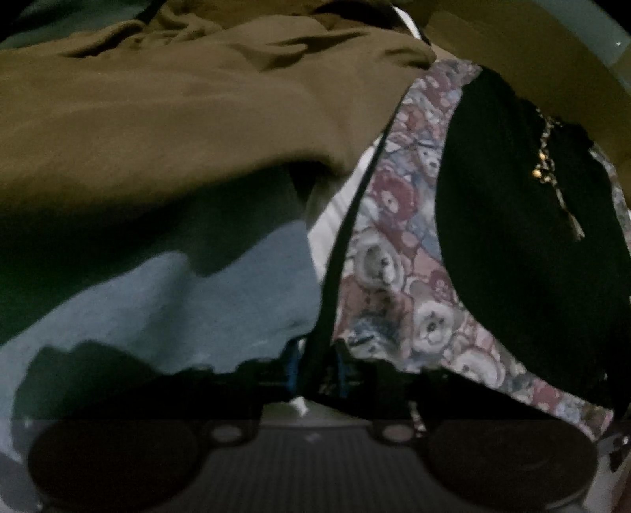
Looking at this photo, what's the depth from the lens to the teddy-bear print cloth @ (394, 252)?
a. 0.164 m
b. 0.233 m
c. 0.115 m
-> a
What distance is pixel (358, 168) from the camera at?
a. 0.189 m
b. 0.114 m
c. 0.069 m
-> a
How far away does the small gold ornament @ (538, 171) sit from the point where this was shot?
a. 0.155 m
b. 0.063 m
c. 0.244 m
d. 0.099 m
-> c
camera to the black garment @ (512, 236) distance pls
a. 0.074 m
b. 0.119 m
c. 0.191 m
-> c
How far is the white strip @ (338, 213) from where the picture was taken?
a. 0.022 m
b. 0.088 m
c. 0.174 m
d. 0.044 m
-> c
